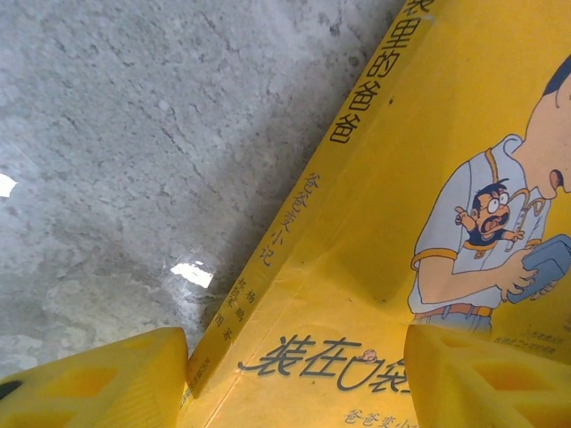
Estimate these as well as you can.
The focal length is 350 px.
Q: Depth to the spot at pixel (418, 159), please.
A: 82 mm.
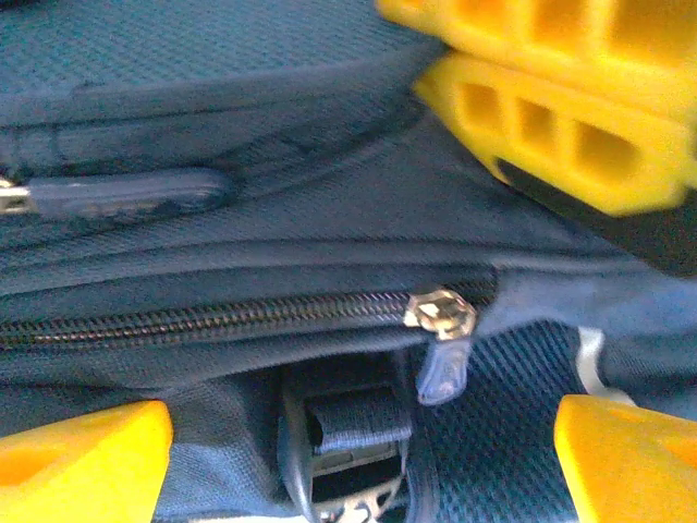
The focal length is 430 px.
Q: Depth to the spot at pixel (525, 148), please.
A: 68 mm.
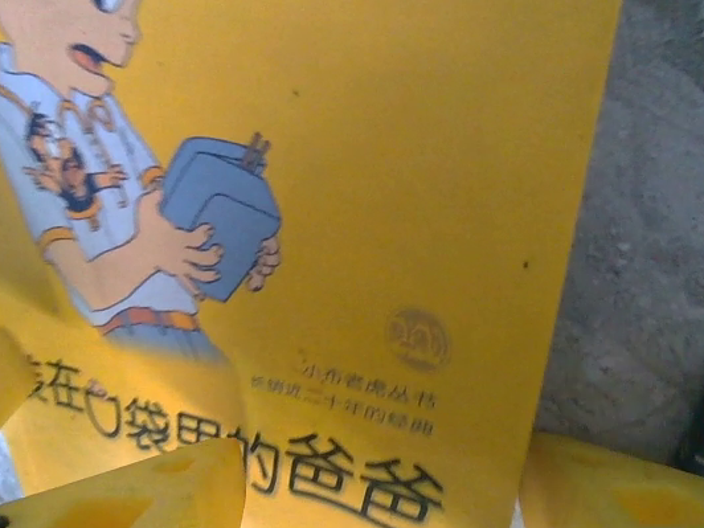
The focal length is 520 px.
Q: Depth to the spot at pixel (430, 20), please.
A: 67 mm.
